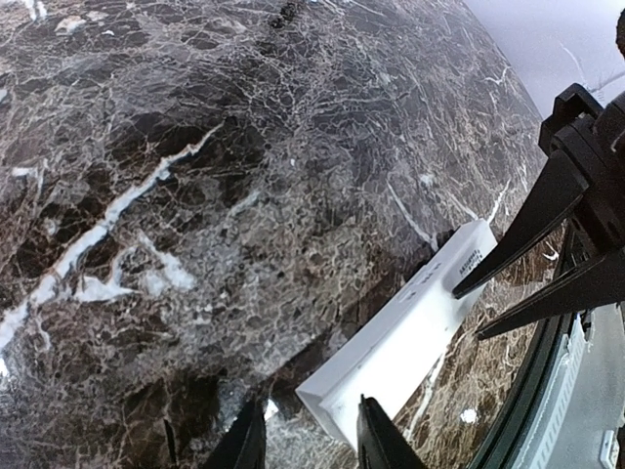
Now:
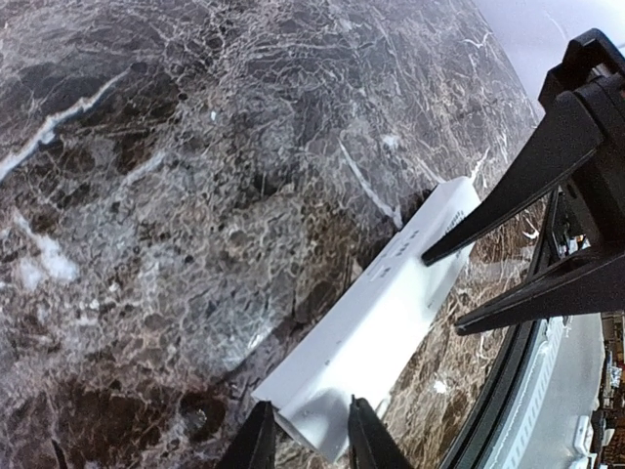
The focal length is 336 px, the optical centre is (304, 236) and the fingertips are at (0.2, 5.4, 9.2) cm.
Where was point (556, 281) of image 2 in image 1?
[557, 287]
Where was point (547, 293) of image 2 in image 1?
[546, 297]
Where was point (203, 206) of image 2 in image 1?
[290, 234]
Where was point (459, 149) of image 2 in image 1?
[483, 183]
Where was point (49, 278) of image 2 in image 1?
[171, 287]
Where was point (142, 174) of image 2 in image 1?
[242, 208]
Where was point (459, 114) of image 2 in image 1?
[483, 151]
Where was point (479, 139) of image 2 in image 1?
[501, 172]
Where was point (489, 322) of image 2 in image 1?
[502, 327]
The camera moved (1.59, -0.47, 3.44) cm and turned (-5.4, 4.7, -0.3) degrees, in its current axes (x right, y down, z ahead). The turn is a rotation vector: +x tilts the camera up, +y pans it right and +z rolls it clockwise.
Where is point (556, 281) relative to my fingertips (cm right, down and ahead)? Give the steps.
Same point in image 1: (557, 287)
Lens distortion: too large to triangulate
Depth ~ 8.9 cm
Right of the camera ~ 8.4 cm
Down from the camera ~ 1.5 cm
Offset = (right, down, depth) - fingertips = (8.4, 1.5, 8.9) - (0.2, 5.4, 9.2) = (8.2, -3.9, -0.3) cm
Would the fingertips close on that exact spot? no
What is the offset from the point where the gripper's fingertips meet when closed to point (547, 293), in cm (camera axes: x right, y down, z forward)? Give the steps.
Same point in image 1: (546, 297)
Lens distortion: too large to triangulate
Depth ~ 8.9 cm
Right of the camera ~ 7.9 cm
Down from the camera ~ 1.9 cm
Offset = (right, down, depth) - fingertips = (7.9, 1.9, 8.9) - (0.2, 5.4, 9.2) = (7.7, -3.5, -0.3) cm
Would the fingertips close on that exact spot? no
